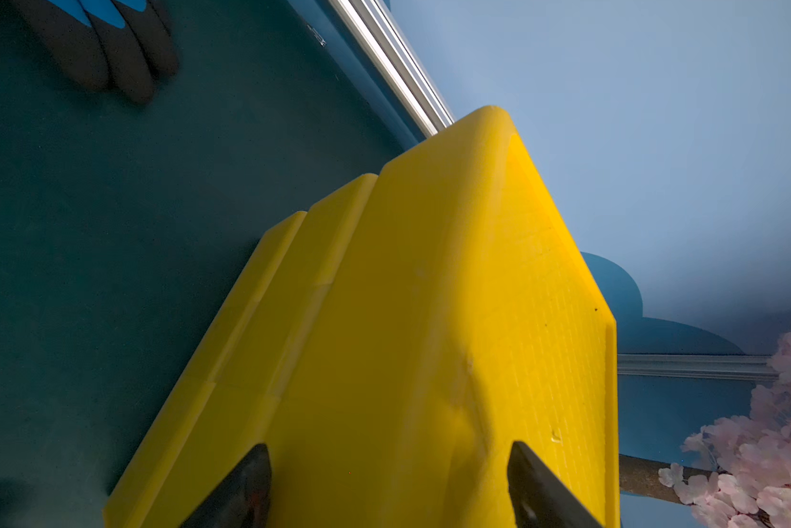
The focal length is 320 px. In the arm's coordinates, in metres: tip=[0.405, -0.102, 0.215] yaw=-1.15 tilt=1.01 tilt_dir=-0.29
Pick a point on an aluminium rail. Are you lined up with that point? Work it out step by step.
Aluminium rail: pixel (374, 49)
Where the gripper would land if lowered straight down: (391, 443)
Offset right in the picture ≈ 0.118 m, after correcting for the viewing angle (in raw pixels, the point is left of the landing spot)
Offset up in the picture ≈ 0.312 m
Picture right, in the arm's axes = (cos(yaw), sin(yaw)) = (cos(-1.15), sin(-1.15)) = (0.408, -0.913)
Picture up, in the arm's axes = (-sin(yaw), cos(yaw)) = (0.913, 0.408)
Move = offset right × picture right + offset up × picture up = 0.118 × (0.408, -0.913) + 0.312 × (0.913, 0.408) = (0.333, 0.020) m
Goal = tip + move = (0.405, -0.102) + (0.333, 0.020) = (0.738, -0.082) m
Length of the move = √(0.333² + 0.020²) = 0.334 m
Lined up (within 0.02 m)? 0.334 ≥ 0.02, so no
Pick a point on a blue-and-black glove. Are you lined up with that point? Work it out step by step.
Blue-and-black glove: pixel (103, 30)
Where the gripper would land if lowered straight down: (391, 443)
Offset right in the picture ≈ -0.082 m
Offset up in the picture ≈ 0.211 m
Picture right, in the arm's axes = (cos(yaw), sin(yaw)) = (cos(-1.15), sin(-1.15)) = (0.408, -0.913)
Picture up, in the arm's axes = (-sin(yaw), cos(yaw)) = (0.913, 0.408)
Move = offset right × picture right + offset up × picture up = -0.082 × (0.408, -0.913) + 0.211 × (0.913, 0.408) = (0.159, 0.161) m
Goal = tip + move = (0.405, -0.102) + (0.159, 0.161) = (0.564, 0.059) m
Length of the move = √(0.159² + 0.161²) = 0.226 m
Lined up (within 0.02 m)? 0.226 ≥ 0.02, so no
